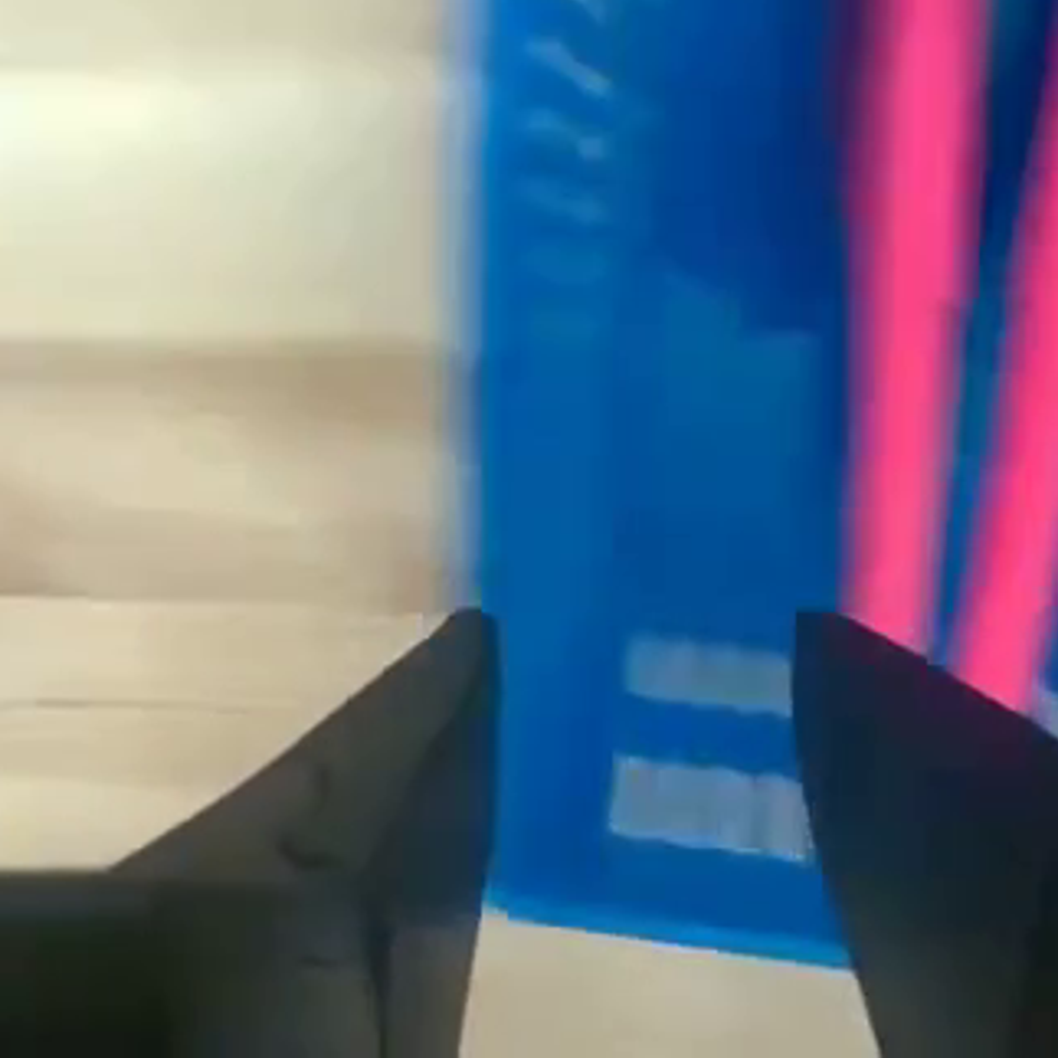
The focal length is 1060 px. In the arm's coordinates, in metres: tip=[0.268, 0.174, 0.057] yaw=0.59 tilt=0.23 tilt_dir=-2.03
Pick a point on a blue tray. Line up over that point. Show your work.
Blue tray: at (656, 371)
Spot straight below the gripper: (698, 415)
Offset right in the image ≈ -0.006 m
Offset up in the image ≈ 0.007 m
Image right, in the arm's axes = (cos(yaw), sin(yaw)) = (cos(0.59), sin(0.59)) = (0.831, 0.556)
Image up, in the arm's axes = (-sin(yaw), cos(yaw)) = (-0.556, 0.831)
Move = offset right × image right + offset up × image up = -0.006 × (0.831, 0.556) + 0.007 × (-0.556, 0.831) = (-0.009, 0.002) m
Target = tip + move = (0.268, 0.174) + (-0.009, 0.002) = (0.259, 0.176) m
Length of the move = √((-0.009)² + 0.002²) = 0.009 m
Lined up before moving (within 0.02 m)? 0.009 < 0.02, so yes
